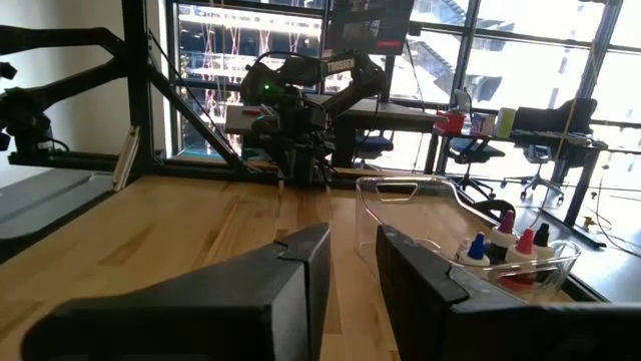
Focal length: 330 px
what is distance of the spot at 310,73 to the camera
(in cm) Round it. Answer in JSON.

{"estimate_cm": 66}

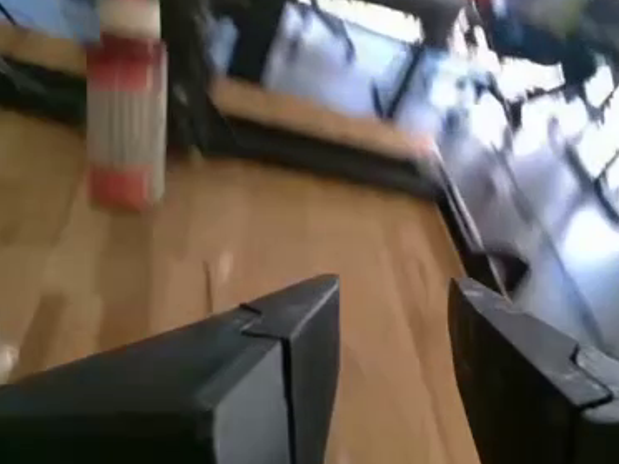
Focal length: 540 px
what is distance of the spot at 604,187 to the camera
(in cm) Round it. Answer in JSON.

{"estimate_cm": 291}

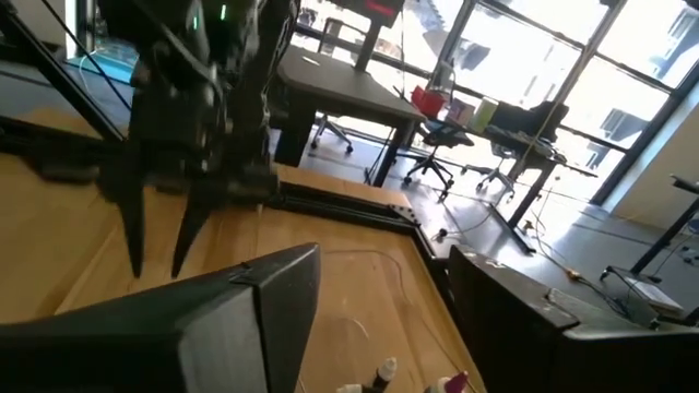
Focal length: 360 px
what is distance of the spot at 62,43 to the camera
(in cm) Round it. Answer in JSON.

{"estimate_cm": 286}

